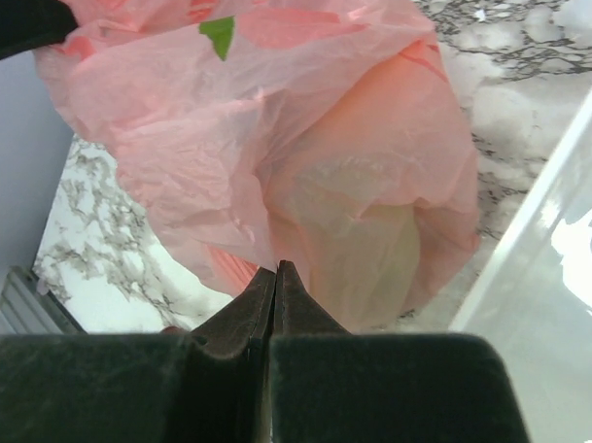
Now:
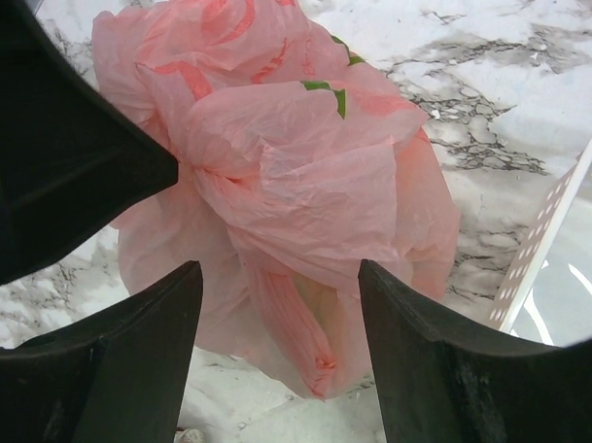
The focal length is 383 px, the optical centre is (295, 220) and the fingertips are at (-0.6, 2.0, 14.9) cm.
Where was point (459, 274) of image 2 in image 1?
[498, 213]
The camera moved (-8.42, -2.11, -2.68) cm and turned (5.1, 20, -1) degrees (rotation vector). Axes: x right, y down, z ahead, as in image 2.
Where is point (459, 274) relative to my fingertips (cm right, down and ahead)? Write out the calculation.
Match in image 1: (498, 213)
Lens distortion: small
Corrected for the turn = (498, 213) rotated by (-5.1, -20, 1) degrees = (348, 248)
Parallax in x = 348 − 459 = -111 px
Pixels from centre = 348 − 295 = 53 px
Depth = (focal length × move right − pixels from centre × move ahead) ÷ parallax = (383 × (-8.42) − 53 × (-2.68)) ÷ (-111) = (-3224.86 − (-142.04)) ÷ (-111) = -3082.82 ÷ (-111) = 27.8 cm
Right of the camera = (x − centre x) × depth ÷ focal length = (459 − 295) × 27.8 ÷ 383 = 11.9 cm
Down from the camera = (y − centre y) × depth ÷ focal length = (274 − 220) × 27.8 ÷ 383 = 3.9 cm
Offset = (right, down, depth) − fingertips = (11.9, 3.9, 27.8) − (-0.6, 2.0, 14.9) = (12.5, 1.9, 12.9) cm
If I closed now, would that point be between the fingertips? no
